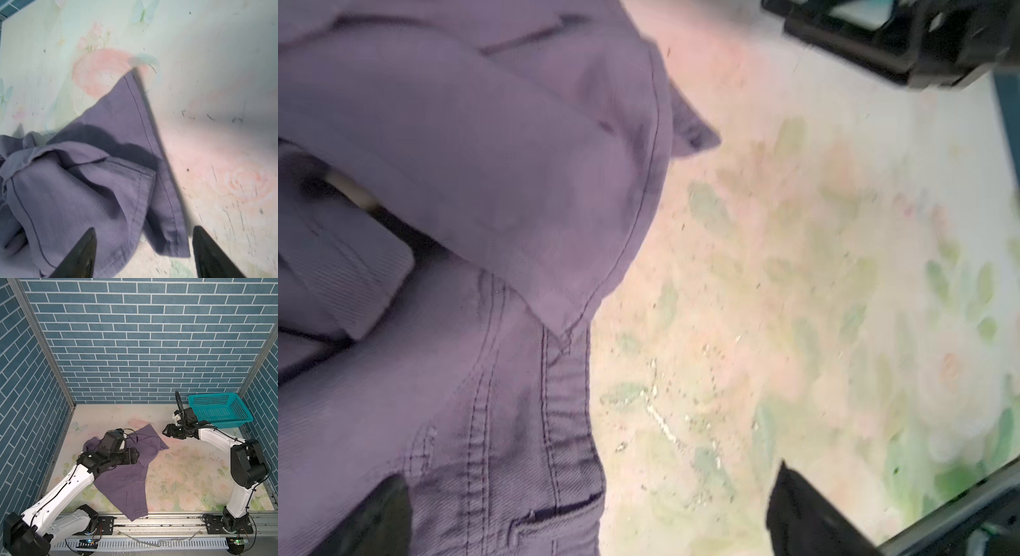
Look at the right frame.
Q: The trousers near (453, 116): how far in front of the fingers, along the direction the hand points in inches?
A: approx. 7.0 in
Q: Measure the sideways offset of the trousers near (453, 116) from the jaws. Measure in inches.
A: 3.1 in left
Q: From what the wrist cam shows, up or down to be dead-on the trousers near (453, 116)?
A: up
